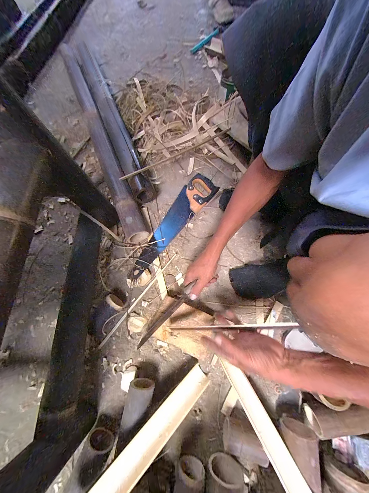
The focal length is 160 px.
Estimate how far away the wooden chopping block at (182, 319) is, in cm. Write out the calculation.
Endpoints: (149, 323), (210, 355)
Physical span: about 20.0 cm
Apparent span = sqrt((210 - 149)^2 + (355 - 323)^2) = 69 px
Depth = focal length * physical span / apparent span = 160 * 20.0 / 69 = 46.4 cm
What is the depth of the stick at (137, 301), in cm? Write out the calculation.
Endpoints: (174, 253), (98, 347)
Physical span: about 38.7 cm
Apparent span = sqrt((174 - 98)^2 + (347 - 253)^2) = 121 px
Depth = focal length * physical span / apparent span = 160 * 38.7 / 121 = 51.2 cm
